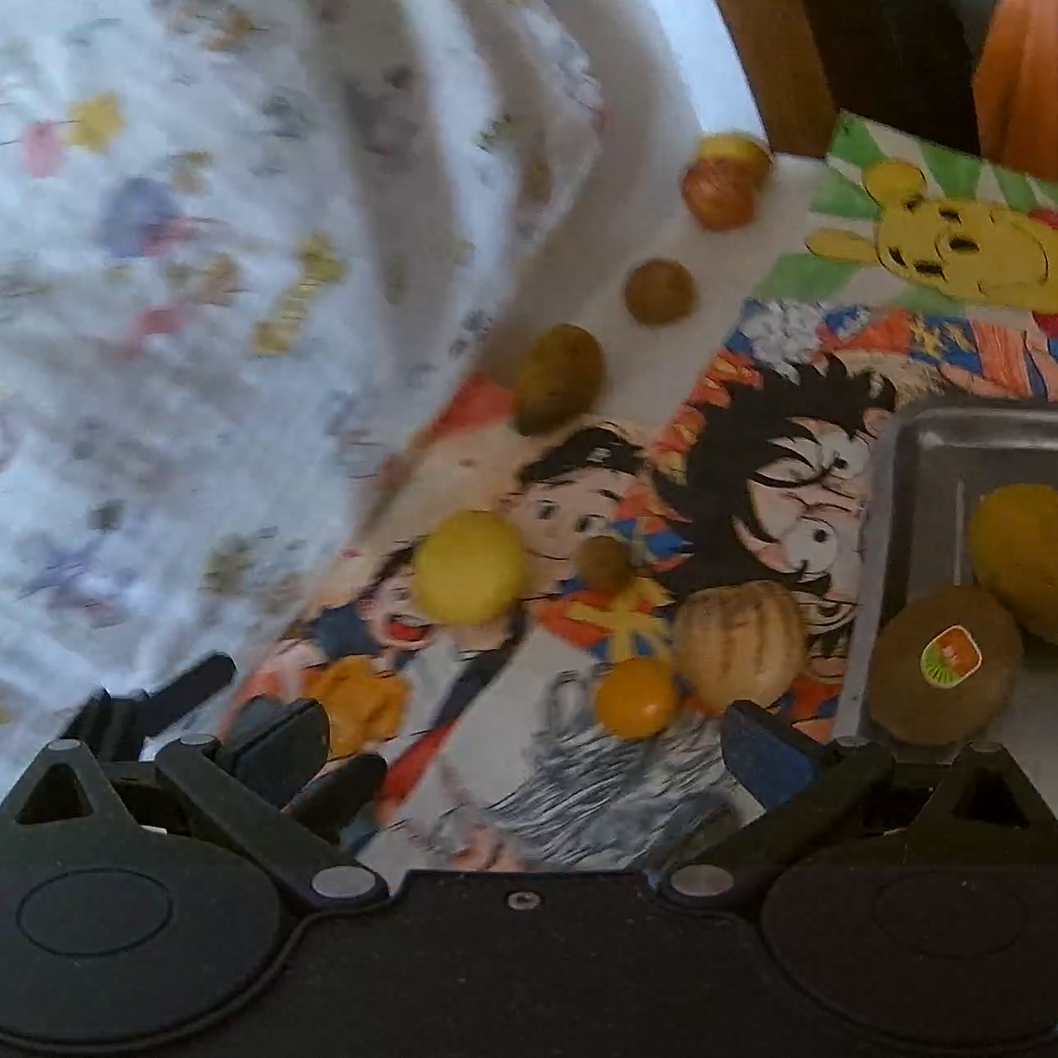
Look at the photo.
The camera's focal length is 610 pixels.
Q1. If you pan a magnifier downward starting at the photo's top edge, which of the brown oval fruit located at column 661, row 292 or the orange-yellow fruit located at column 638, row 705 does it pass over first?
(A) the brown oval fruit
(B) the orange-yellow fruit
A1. A

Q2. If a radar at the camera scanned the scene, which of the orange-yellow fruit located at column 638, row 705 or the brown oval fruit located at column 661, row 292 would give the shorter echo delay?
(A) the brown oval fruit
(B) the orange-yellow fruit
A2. B

